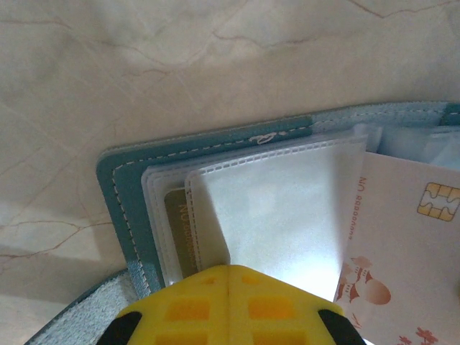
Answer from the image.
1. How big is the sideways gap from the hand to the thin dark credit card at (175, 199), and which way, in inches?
left 0.5
